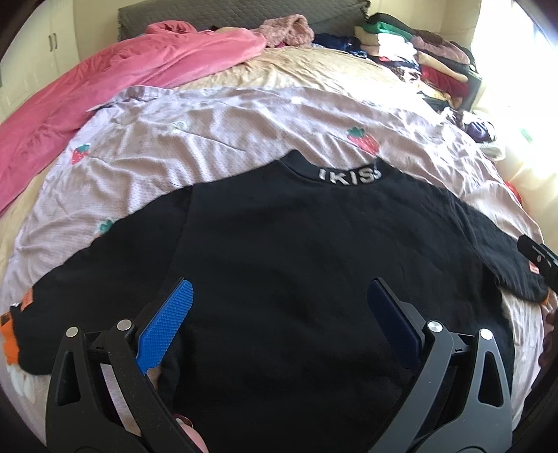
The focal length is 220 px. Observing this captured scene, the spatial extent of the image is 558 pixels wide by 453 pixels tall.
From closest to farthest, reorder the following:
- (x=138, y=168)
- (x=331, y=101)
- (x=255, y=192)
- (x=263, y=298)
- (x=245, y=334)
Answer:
(x=245, y=334) → (x=263, y=298) → (x=255, y=192) → (x=138, y=168) → (x=331, y=101)

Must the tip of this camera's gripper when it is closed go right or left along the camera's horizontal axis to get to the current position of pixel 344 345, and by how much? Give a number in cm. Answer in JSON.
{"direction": "right", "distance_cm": 5.2}

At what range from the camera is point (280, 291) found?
17.0cm

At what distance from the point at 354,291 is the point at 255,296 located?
0.282 ft

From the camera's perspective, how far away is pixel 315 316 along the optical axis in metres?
0.160

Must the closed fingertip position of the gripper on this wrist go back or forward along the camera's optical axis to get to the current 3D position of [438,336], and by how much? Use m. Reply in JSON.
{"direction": "back", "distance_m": 0.075}

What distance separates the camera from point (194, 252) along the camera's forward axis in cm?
18.0

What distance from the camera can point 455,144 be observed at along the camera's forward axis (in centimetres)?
38.9

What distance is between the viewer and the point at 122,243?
175 mm

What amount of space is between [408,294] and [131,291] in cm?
25.5

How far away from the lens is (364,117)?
37.5 cm

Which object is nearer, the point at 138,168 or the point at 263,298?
the point at 263,298

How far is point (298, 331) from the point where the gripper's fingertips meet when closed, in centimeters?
5.6

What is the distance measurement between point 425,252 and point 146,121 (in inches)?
18.82

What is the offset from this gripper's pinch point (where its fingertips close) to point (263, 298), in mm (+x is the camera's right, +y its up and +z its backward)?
(-12, -27, -35)

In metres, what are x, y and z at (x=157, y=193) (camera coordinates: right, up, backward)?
(-0.145, 0.034, -0.225)

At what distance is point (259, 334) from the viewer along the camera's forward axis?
14.6cm

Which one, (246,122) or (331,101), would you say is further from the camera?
(331,101)

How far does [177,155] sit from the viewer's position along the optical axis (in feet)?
0.863

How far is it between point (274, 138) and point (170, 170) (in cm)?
15.1

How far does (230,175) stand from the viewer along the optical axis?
254mm

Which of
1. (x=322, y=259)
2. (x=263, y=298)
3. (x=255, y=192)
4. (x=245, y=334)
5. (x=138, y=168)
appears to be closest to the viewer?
(x=245, y=334)

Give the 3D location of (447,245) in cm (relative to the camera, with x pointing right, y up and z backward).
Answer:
(21.4, -3.0, -20.8)

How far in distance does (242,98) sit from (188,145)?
0.627 feet

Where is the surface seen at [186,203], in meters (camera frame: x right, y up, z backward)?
(-0.096, 0.019, -0.208)

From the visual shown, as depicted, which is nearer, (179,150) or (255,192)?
(255,192)

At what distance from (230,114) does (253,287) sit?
0.275 metres
